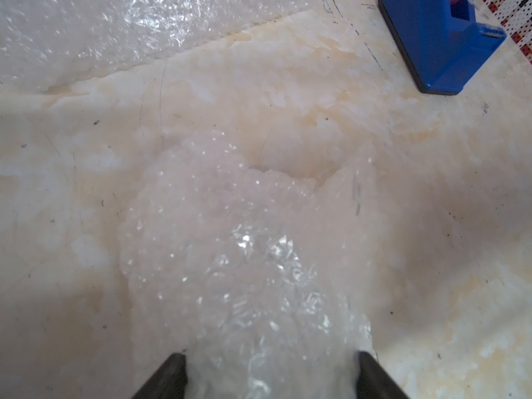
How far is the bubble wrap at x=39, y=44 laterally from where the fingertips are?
Left: 119 millimeters.
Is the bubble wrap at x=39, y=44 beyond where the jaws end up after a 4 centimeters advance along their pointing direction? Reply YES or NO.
YES.
